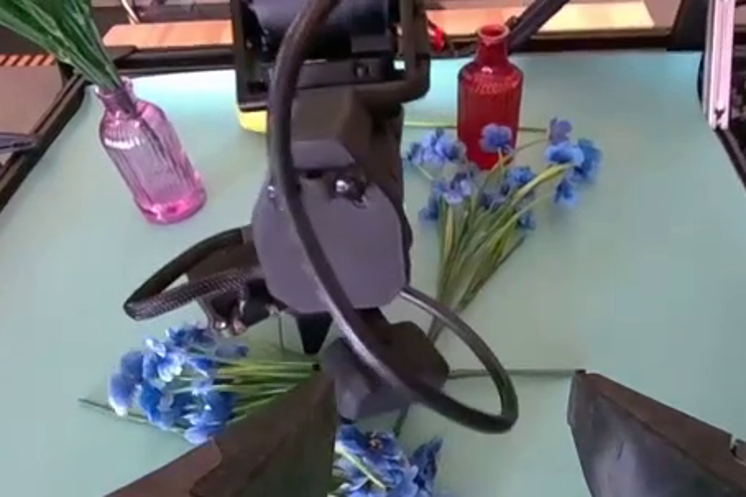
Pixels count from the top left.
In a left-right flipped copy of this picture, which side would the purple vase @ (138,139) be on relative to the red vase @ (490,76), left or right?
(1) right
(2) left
(1)

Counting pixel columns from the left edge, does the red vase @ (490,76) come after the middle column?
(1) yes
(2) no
(1)

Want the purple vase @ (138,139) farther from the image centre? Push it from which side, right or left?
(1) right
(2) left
(1)

